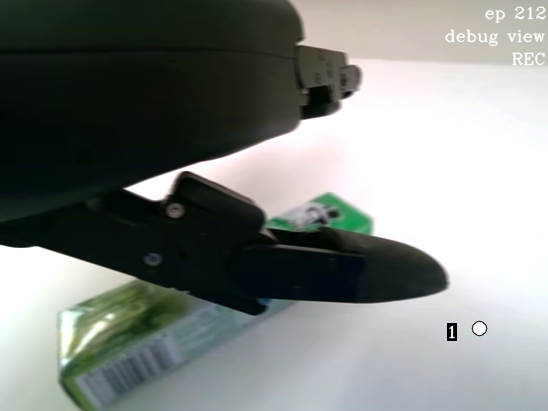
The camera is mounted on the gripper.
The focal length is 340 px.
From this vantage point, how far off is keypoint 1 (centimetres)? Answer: 15.3 cm
